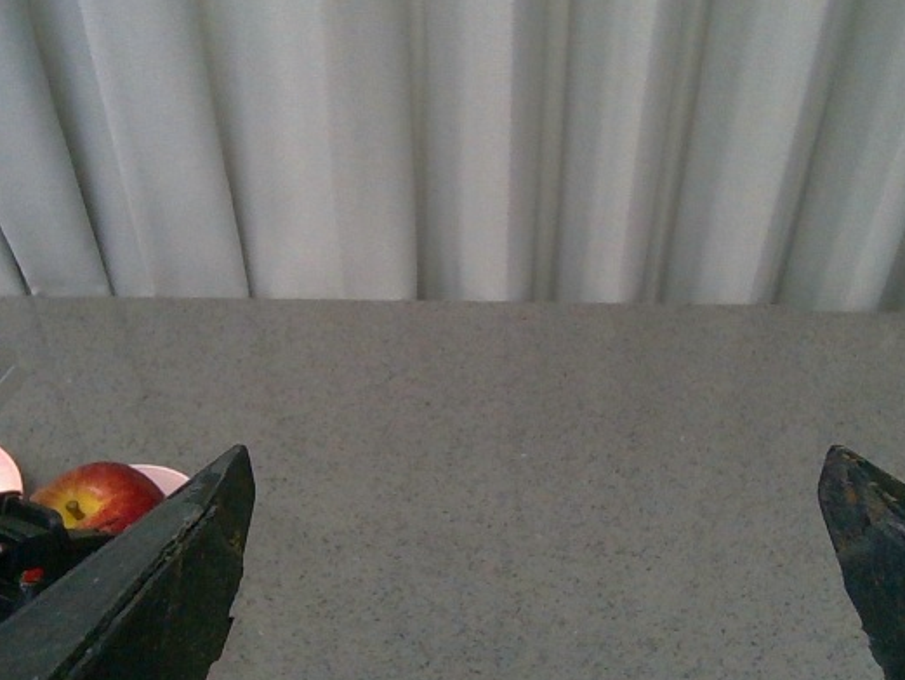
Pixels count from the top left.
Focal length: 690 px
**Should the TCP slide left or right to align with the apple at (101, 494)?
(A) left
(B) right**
(A)

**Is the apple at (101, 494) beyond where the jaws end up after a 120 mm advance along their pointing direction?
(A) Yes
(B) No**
(A)

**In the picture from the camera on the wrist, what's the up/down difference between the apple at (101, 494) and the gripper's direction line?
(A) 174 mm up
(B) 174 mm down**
(B)

